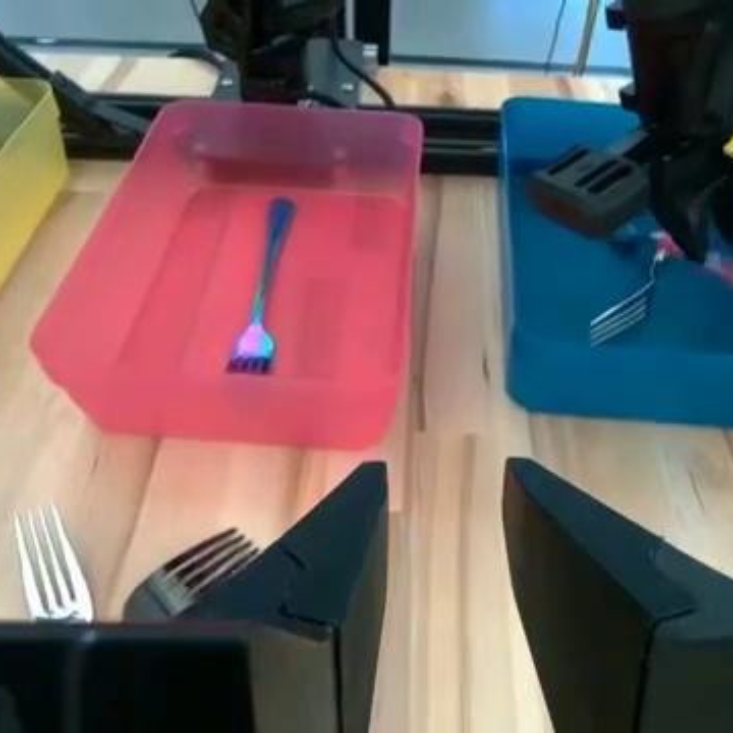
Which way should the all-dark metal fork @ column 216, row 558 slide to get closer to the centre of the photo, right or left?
right
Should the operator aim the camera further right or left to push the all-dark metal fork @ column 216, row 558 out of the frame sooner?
right
